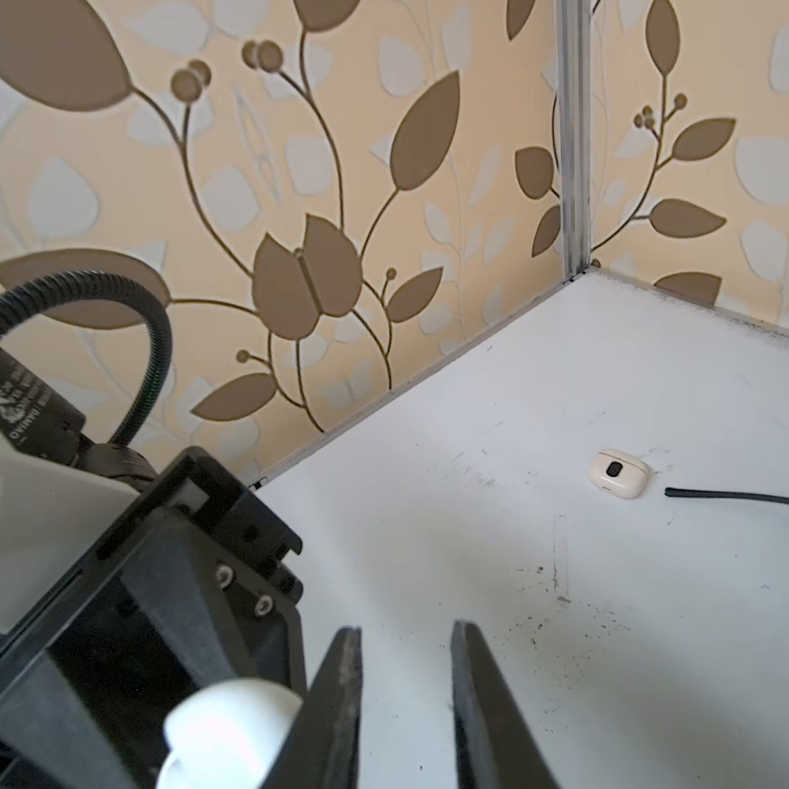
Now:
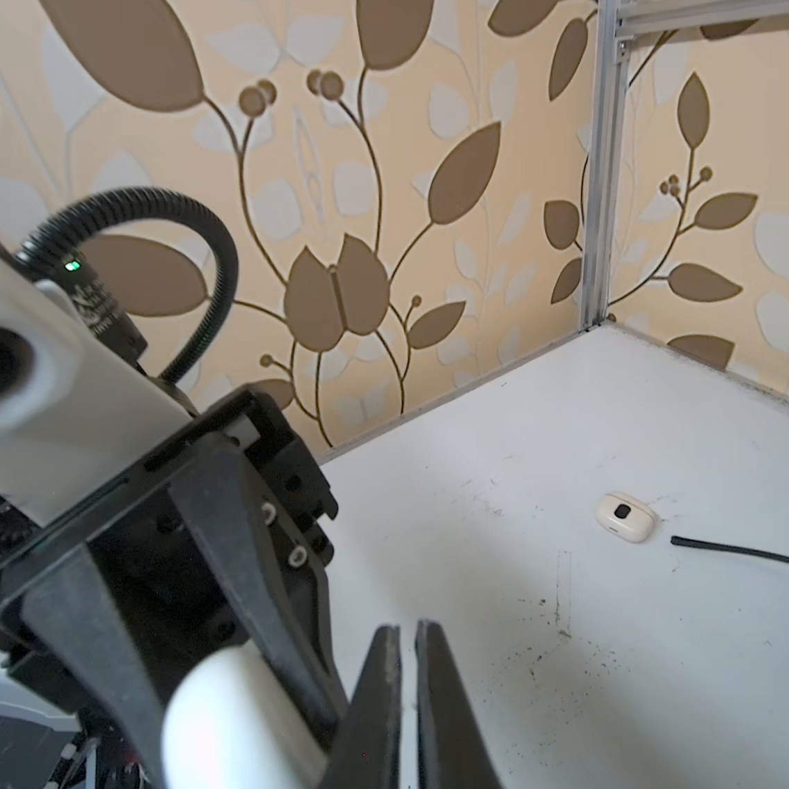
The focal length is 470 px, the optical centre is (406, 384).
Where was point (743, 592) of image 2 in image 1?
[739, 537]
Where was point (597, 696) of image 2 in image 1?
[598, 658]
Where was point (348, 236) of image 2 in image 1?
[310, 217]
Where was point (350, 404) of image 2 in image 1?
[335, 387]
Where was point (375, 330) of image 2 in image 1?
[351, 310]
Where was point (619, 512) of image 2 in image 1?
[611, 470]
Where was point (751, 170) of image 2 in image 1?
[727, 92]
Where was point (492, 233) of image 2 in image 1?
[463, 192]
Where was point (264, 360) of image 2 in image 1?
[241, 355]
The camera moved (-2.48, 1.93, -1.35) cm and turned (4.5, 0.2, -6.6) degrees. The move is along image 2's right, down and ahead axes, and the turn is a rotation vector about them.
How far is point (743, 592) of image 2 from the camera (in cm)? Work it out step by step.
Same point in image 1: (739, 537)
Lens distortion: small, but non-square pixels can throw off triangulation
Depth ≈ 42.2 cm
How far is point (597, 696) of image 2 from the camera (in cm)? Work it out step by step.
Same point in image 1: (598, 658)
Lens distortion: small, but non-square pixels can throw off triangulation
Depth ≈ 37.4 cm
